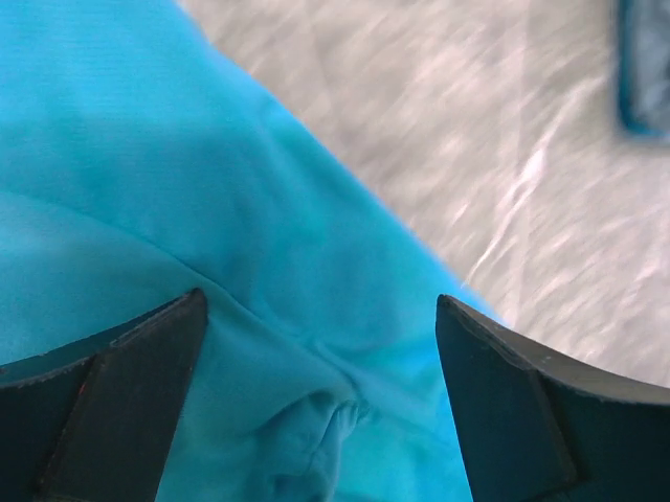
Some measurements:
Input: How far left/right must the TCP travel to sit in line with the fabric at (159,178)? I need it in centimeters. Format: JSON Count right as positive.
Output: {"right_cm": -5.5}
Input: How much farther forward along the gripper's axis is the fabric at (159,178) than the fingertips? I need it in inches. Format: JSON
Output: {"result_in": 1.1}
